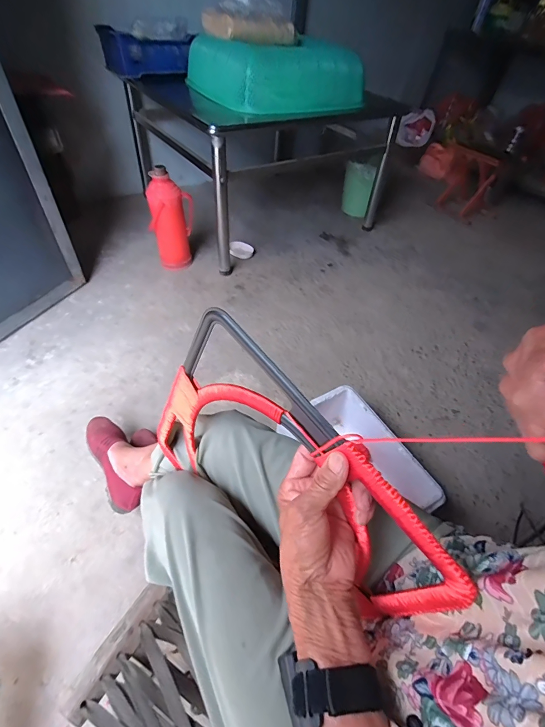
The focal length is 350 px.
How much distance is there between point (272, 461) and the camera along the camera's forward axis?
446 millimetres

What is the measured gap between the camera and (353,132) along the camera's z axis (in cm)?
181.7

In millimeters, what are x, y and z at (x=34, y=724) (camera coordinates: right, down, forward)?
(-390, 590, 571)

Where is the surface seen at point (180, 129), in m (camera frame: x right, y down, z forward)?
(-0.473, -1.200, 1.794)

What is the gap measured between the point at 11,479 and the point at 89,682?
593 millimetres

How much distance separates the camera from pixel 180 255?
1461 mm

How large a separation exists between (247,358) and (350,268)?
786mm

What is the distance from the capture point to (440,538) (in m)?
0.387

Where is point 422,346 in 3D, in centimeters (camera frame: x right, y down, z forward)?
(54.4, -6.2, 126.5)

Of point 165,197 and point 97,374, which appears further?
point 165,197

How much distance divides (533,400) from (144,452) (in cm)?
68.2

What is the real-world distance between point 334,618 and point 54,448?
0.874 meters

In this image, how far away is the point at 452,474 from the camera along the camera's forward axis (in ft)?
3.077

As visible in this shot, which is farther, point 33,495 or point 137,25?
point 137,25

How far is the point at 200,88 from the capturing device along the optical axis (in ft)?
4.381

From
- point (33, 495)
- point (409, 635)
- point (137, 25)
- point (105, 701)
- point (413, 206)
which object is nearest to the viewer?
point (409, 635)

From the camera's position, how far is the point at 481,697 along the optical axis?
8.44 inches

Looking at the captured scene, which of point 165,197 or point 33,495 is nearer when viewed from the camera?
point 33,495

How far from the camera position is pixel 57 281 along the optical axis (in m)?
1.279

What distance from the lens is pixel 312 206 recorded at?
6.299ft

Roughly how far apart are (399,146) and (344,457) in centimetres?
279.5

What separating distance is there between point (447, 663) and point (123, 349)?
44.63 inches

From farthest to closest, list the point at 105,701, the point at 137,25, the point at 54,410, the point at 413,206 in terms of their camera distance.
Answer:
the point at 413,206 → the point at 137,25 → the point at 54,410 → the point at 105,701
